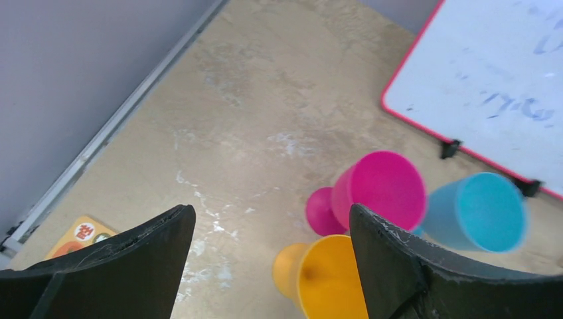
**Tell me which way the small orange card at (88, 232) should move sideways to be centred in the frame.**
right

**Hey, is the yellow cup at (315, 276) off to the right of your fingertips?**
yes

